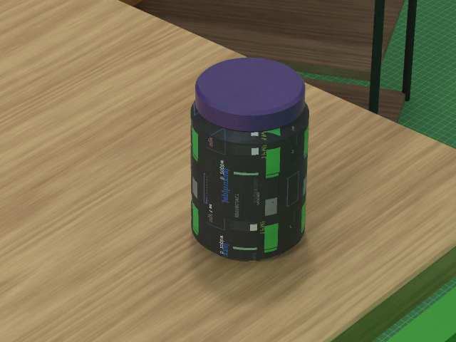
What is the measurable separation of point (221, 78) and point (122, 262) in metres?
0.132

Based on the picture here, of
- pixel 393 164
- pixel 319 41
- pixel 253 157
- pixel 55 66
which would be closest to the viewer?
pixel 253 157

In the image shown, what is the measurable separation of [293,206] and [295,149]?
41 mm

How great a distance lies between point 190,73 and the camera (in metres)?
1.308

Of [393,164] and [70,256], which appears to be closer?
[70,256]

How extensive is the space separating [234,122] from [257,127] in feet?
0.046

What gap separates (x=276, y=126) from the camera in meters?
1.062

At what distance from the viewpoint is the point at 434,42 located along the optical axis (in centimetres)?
263.5

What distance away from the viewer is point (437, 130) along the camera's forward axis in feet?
7.990

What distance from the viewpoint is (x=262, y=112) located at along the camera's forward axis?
1.054 m

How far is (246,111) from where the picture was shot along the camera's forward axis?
3.458 feet

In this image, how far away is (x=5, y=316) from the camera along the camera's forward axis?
1.069m

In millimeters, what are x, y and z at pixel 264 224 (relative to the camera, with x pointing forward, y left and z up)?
(1095, -22, -32)

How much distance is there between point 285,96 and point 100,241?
16.0 centimetres

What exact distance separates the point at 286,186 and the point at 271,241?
0.039 m

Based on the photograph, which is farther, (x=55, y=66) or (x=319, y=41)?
(x=319, y=41)

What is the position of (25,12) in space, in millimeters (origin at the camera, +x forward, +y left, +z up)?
(1382, 157, 122)

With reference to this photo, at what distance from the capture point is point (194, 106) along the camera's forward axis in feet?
3.581

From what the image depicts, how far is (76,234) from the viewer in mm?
1139

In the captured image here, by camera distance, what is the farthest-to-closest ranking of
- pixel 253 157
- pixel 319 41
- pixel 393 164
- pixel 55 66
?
pixel 319 41 → pixel 55 66 → pixel 393 164 → pixel 253 157

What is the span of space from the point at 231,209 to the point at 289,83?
0.085 m

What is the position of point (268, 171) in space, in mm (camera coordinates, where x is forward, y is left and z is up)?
(1074, -25, 0)
